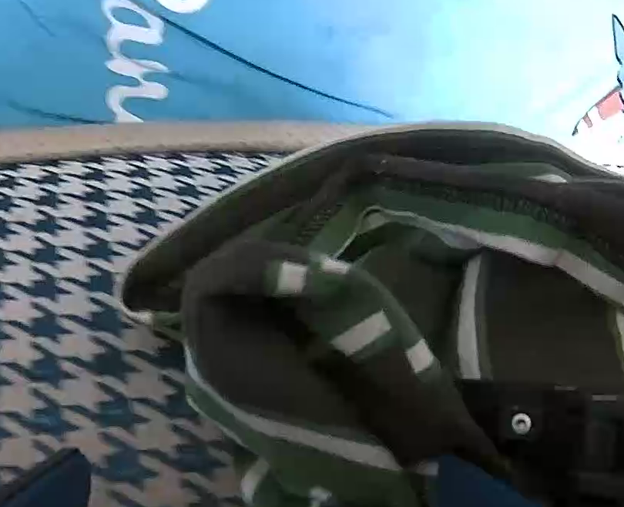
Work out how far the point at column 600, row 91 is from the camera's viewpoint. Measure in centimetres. 50.9 cm.
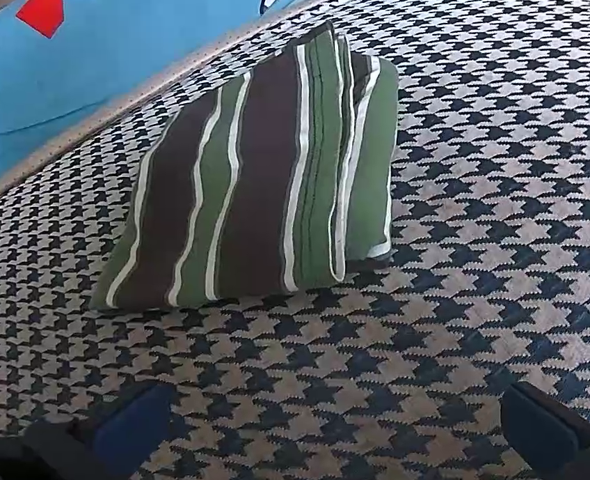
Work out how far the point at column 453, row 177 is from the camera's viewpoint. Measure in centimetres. 29.8 cm.
